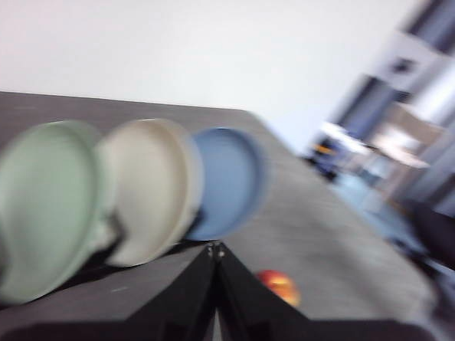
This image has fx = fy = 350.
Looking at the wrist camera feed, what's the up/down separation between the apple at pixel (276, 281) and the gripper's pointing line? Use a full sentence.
The TCP, moving up or down in the tool frame to center on the apple at pixel (276, 281), needs to go 26.0 cm down.
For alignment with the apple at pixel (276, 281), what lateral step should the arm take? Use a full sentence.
The TCP must translate sideways to align with the apple at pixel (276, 281), by 9.5 cm to the right.
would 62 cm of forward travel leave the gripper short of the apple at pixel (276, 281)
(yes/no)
No.
